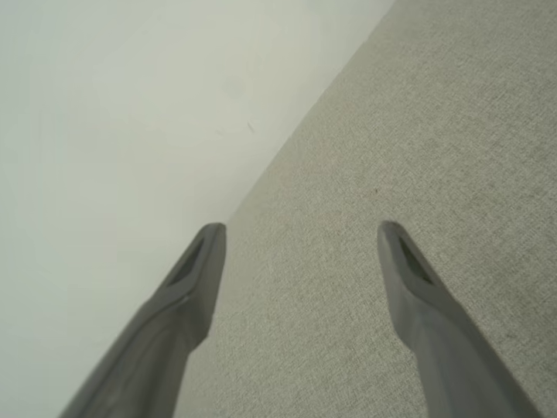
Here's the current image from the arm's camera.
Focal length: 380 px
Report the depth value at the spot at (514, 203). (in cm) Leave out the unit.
15.7
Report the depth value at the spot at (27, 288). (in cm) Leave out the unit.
70.4
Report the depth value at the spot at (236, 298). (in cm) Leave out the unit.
33.3
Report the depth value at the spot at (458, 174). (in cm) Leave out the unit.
18.7
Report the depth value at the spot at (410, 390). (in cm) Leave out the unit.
16.6
